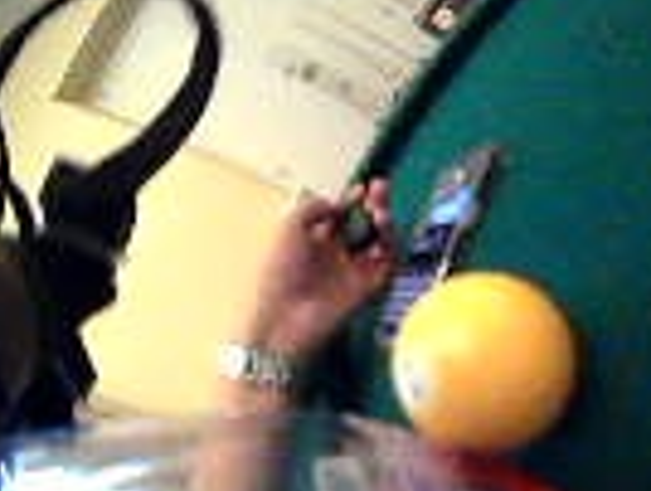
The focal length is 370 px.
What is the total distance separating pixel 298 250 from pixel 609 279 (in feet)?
0.686

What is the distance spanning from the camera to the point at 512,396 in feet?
0.240

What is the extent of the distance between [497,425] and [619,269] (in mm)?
69

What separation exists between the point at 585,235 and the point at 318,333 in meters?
0.187

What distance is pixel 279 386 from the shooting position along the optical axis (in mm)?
242

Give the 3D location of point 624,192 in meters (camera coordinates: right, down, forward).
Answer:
(0.104, -0.027, 0.107)

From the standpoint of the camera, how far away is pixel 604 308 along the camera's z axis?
9.3cm

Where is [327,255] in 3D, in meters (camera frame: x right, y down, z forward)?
(0.002, 0.007, 0.283)

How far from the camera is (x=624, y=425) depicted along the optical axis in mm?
66

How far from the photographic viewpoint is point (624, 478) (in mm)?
57

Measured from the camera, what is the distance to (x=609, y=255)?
10.2 cm

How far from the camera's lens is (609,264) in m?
0.100

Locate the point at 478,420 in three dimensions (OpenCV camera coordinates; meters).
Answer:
(0.036, 0.041, 0.076)

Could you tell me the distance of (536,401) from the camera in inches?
2.84

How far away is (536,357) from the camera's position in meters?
0.075

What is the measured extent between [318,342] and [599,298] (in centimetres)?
19.5
